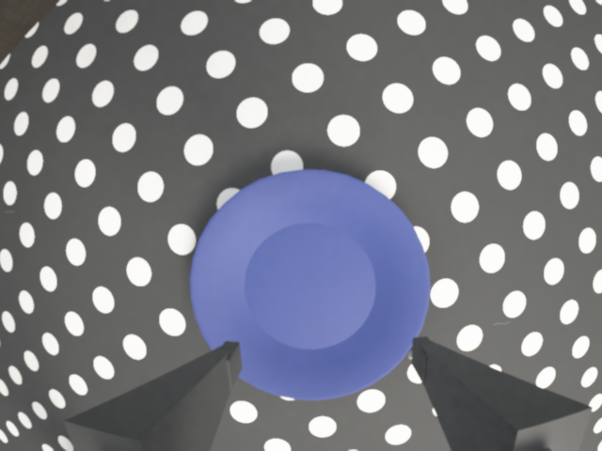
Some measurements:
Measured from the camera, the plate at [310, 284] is 28.4 centimeters away.
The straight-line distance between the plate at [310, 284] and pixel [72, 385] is 30.8 centimeters.
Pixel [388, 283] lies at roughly 27.6 centimeters from the camera.
